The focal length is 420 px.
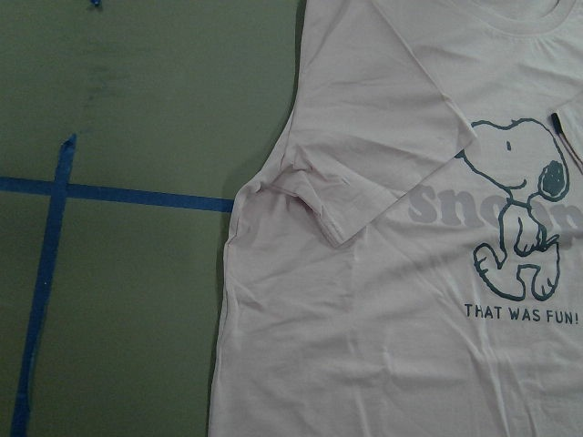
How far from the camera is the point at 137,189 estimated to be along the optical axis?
0.309 m

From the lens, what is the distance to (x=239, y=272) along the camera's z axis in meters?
0.310

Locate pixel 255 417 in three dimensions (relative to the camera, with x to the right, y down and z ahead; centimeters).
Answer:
(-2.5, 13.7, 29.5)

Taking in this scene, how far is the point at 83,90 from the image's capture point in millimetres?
315

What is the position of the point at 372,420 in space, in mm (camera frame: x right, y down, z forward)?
(59, 147, 312)

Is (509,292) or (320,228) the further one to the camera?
(509,292)

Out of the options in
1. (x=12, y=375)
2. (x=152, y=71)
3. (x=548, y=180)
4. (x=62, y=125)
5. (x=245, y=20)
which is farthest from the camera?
(x=548, y=180)

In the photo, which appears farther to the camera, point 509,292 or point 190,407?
point 509,292

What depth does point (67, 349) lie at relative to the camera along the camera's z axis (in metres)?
0.279

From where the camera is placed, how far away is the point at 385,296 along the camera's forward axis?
33.1cm

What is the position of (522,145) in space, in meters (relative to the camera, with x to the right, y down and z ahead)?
(0.214, -0.070, 0.392)

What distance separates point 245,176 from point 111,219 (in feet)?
0.335

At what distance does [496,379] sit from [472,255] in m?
0.100

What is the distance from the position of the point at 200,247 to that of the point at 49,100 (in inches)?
6.05

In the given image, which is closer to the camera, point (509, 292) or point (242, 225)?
point (242, 225)

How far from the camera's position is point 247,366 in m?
0.300

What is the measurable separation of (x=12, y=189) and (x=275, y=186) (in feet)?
0.605

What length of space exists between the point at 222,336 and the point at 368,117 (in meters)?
0.214

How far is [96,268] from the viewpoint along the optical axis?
0.292 meters

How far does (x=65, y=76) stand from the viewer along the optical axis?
0.314 m

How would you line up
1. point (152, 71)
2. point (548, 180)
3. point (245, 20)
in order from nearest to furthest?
point (152, 71)
point (245, 20)
point (548, 180)

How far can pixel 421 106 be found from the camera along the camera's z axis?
0.376 meters

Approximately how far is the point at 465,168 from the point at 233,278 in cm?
22.4
